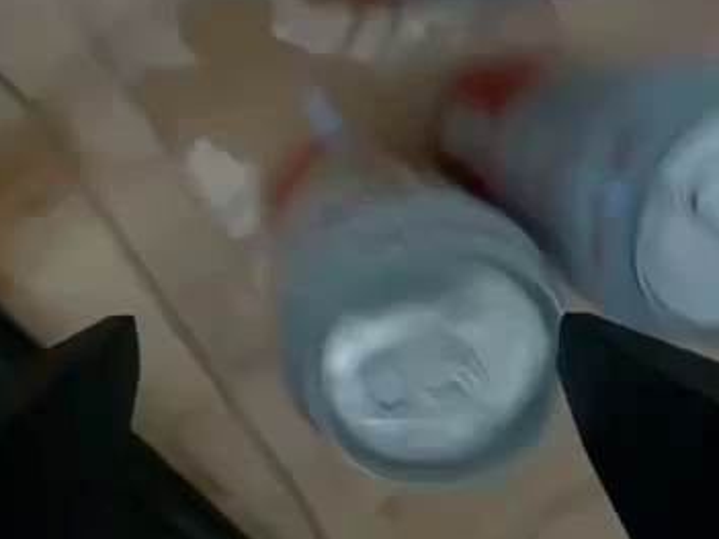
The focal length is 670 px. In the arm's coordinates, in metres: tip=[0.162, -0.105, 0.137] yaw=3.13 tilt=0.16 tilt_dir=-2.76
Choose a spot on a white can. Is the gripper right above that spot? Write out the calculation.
White can: pixel (693, 173)
Spot straight below the gripper: (325, 312)
Gap right in the picture ≈ 0.072 m
Gap up in the picture ≈ 0.023 m
Picture right, in the arm's axes = (cos(yaw), sin(yaw)) = (cos(3.13), sin(3.13)) = (-1.000, 0.012)
Picture up, in the arm's axes = (-sin(yaw), cos(yaw)) = (-0.012, -1.000)
Move = gap right · picture right + gap up · picture up = 0.072 · (-1.000, 0.012) + 0.023 · (-0.012, -1.000) = (-0.072, -0.022) m
Goal = tip + move = (0.162, -0.105) + (-0.072, -0.022) = (0.090, -0.127) m
Length of the move = √((-0.072)² + (-0.022)²) = 0.075 m
Lined up (within 0.02 m)? 0.075 ≥ 0.02, so no
